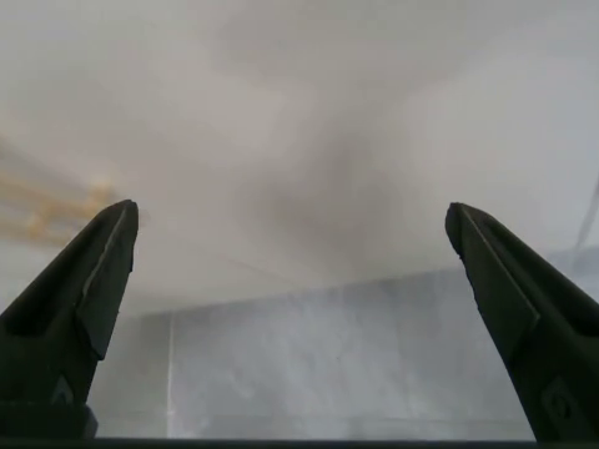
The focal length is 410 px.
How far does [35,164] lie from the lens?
0.242 meters

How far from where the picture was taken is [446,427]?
694 mm

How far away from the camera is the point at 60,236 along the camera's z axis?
35.1cm

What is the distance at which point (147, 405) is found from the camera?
0.855 meters

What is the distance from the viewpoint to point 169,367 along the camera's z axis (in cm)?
91.5

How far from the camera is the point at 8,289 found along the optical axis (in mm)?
524

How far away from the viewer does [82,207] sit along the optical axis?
0.987 feet

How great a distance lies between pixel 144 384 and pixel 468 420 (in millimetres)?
632

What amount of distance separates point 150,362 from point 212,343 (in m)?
0.149

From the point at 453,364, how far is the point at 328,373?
9.13 inches

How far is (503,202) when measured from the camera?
32.8 centimetres

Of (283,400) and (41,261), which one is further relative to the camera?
(283,400)

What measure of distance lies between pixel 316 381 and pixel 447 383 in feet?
0.805

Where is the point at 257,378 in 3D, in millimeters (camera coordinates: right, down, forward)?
(-92, 335, 883)

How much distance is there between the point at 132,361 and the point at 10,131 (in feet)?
2.438

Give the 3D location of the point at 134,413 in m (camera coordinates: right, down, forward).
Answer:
(-0.346, 0.395, 0.825)

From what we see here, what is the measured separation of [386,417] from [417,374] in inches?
3.75

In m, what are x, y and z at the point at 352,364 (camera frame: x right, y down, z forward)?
(0.100, 0.270, 0.795)

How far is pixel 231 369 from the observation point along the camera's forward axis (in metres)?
0.919
